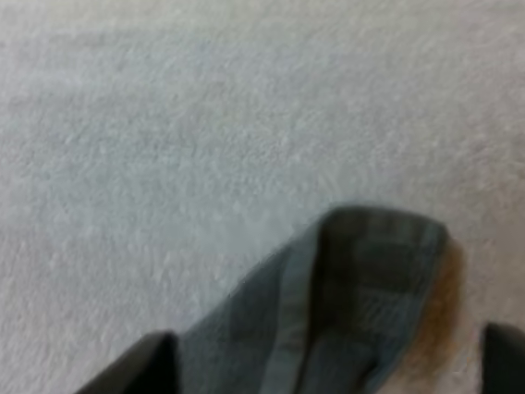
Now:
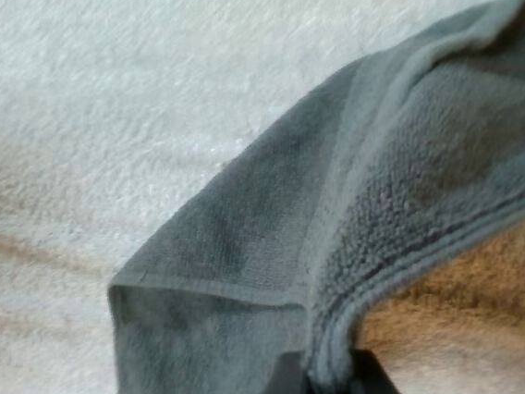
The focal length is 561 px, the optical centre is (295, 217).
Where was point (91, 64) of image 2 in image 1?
out of view
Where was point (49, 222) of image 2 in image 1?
out of view
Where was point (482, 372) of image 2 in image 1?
out of view
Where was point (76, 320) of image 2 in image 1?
out of view
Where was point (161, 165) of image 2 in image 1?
out of view
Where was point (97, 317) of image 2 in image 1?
out of view
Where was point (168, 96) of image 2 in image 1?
out of view
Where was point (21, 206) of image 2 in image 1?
out of view
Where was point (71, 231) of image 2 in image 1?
out of view
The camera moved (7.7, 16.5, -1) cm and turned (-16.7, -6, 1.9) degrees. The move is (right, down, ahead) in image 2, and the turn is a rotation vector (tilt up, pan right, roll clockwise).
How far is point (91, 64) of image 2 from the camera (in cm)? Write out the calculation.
In image 1: out of view, so can't triangulate
Depth by eye ≈ 35.7 cm
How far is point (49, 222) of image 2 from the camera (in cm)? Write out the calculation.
In image 1: out of view, so can't triangulate
Depth by eye ≈ 36.6 cm
